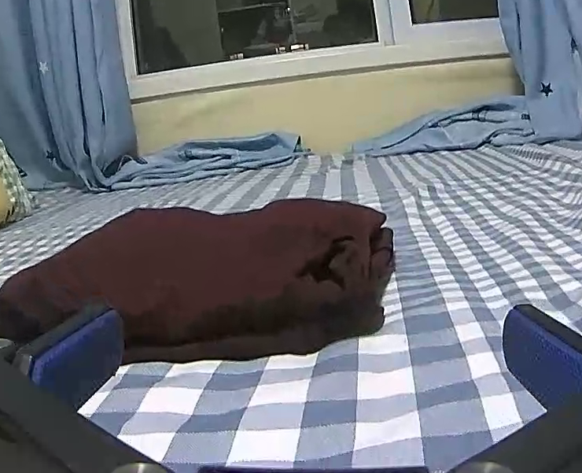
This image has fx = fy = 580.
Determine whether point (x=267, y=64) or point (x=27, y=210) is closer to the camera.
point (x=27, y=210)

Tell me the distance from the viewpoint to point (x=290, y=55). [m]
1.66 m

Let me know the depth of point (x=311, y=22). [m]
1.73 m

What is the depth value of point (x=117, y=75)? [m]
1.56 m

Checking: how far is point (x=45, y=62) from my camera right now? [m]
1.49 m

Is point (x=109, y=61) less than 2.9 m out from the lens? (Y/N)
Y

